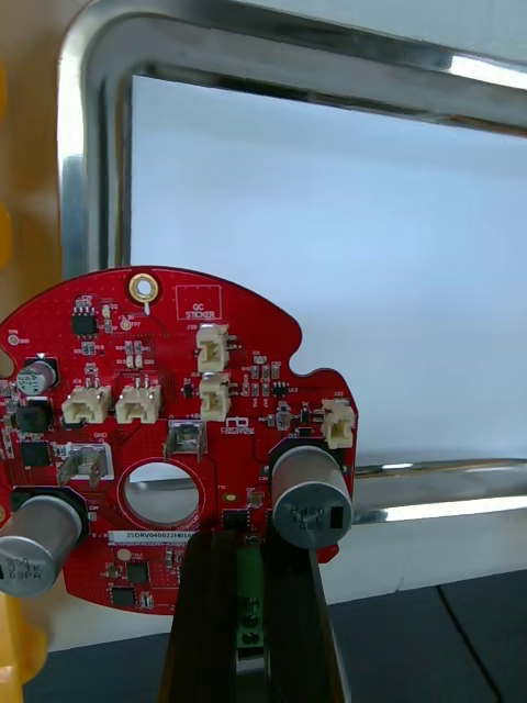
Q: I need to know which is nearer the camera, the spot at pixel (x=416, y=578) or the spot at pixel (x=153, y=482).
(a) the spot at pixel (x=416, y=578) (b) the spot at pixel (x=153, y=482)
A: b
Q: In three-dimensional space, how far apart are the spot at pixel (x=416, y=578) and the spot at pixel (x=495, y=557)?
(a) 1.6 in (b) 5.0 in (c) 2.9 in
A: c
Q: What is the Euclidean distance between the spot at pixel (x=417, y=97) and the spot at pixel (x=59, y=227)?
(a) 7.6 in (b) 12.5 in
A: a
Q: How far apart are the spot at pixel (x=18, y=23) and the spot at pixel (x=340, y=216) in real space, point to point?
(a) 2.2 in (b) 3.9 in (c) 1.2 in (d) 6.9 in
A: d
